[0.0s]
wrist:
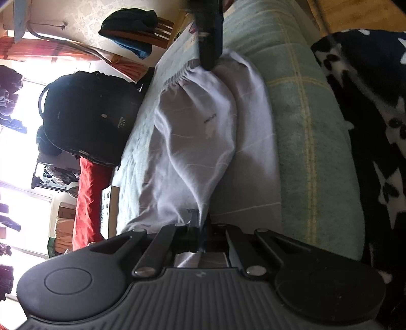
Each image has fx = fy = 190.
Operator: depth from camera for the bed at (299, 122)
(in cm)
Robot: About 12.2 centimeters
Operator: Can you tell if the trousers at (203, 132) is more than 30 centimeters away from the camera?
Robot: No
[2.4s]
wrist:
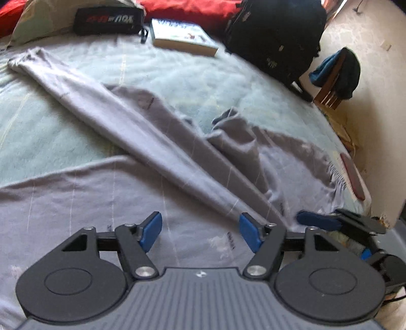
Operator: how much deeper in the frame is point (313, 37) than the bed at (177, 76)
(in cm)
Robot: About 15.0 centimeters
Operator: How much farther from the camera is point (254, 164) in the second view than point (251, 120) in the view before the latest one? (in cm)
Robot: 7.4 centimeters
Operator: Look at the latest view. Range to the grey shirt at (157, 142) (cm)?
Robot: About 21.5 centimeters
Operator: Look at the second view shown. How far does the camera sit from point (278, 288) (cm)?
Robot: About 5.0 centimeters
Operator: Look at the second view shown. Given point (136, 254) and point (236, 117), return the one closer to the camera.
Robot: Point (136, 254)
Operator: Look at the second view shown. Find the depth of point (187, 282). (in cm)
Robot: About 5.5 centimeters
